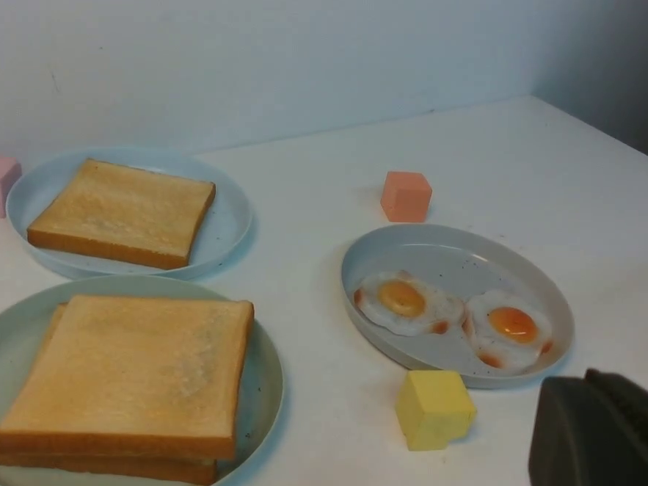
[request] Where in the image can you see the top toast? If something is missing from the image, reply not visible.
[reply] (131,368)
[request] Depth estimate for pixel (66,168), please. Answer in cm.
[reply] Roughly 57.0 centimetres from the viewpoint.
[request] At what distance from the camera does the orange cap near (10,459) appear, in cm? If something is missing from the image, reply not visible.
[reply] not visible
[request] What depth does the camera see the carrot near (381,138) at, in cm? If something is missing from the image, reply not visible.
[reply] not visible
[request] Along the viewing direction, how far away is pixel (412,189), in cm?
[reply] Looks like 60.6 centimetres.
